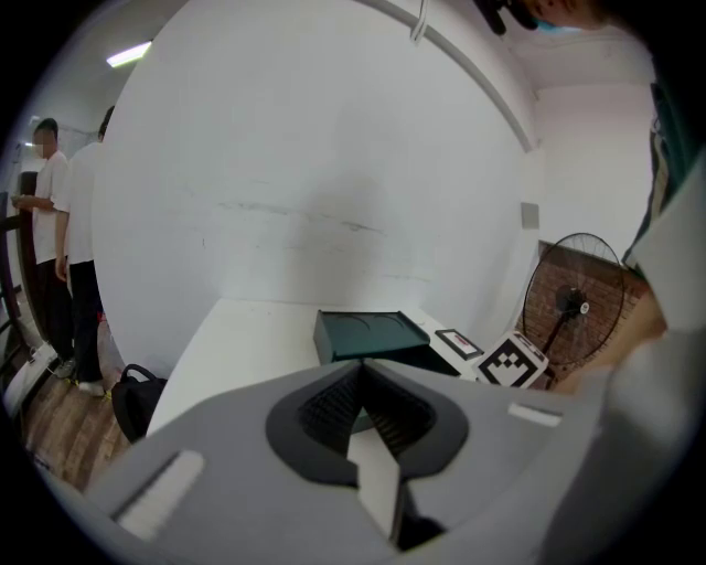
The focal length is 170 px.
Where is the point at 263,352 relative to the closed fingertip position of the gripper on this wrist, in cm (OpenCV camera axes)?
(-19.9, 9.6, 19.7)

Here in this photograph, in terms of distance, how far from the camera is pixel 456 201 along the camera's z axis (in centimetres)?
64.4

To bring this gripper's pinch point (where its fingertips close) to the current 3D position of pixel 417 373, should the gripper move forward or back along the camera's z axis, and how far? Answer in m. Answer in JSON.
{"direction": "back", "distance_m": 0.030}

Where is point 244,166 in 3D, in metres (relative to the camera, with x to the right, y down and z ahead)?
(-0.300, -0.316, 0.351)

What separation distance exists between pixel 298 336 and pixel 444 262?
691 millimetres

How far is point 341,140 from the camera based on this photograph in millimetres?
415

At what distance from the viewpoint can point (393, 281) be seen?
25.59 inches

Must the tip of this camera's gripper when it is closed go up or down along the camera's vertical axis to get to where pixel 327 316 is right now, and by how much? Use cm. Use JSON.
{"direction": "down", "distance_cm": 2.7}

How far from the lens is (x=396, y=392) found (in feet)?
0.23

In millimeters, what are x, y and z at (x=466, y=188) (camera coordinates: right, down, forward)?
(529, -444, 642)

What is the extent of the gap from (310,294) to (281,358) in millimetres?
260

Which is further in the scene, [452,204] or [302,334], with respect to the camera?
[452,204]

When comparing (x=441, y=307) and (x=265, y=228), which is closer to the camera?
(x=265, y=228)

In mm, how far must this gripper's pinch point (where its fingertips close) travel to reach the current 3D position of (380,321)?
312

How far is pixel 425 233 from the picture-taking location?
0.63m

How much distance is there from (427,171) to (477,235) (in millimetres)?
476

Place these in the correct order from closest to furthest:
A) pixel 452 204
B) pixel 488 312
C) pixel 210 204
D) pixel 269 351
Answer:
pixel 269 351 < pixel 210 204 < pixel 452 204 < pixel 488 312

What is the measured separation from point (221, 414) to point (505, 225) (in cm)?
142.8

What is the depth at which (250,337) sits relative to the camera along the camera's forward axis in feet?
1.10

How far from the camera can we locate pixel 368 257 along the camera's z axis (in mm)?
577

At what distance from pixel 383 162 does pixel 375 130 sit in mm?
114

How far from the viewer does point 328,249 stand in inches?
20.39

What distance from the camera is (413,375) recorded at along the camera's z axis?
77 millimetres

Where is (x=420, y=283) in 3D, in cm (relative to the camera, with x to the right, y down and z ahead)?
(29.5, 0.7, 70.9)

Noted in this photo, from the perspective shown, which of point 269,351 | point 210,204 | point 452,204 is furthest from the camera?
point 452,204

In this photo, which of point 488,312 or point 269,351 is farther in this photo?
point 488,312

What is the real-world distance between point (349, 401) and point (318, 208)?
19.25 inches
